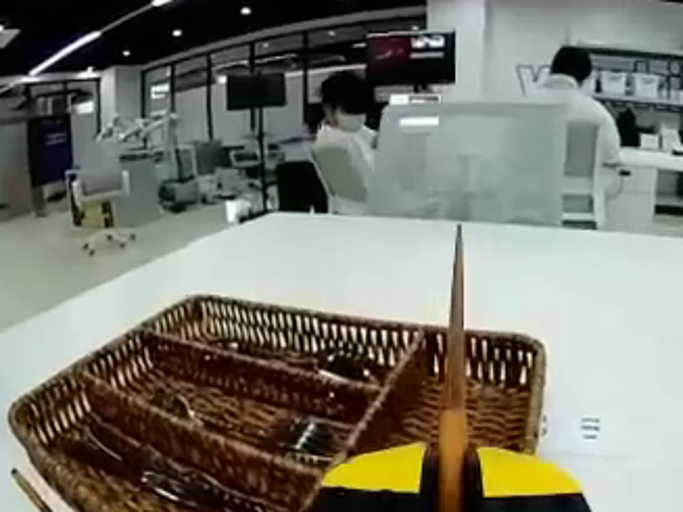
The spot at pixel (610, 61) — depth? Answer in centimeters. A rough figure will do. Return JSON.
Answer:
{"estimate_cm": 407}
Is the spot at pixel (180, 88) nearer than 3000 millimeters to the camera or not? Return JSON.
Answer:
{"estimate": false}
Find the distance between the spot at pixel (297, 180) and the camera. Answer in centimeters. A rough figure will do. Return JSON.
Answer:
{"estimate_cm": 440}
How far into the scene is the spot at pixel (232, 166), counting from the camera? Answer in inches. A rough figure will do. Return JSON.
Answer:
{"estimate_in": 216}
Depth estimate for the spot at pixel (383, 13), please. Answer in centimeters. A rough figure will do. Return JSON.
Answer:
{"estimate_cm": 512}
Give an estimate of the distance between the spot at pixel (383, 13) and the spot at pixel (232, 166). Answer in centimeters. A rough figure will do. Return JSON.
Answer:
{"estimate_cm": 275}
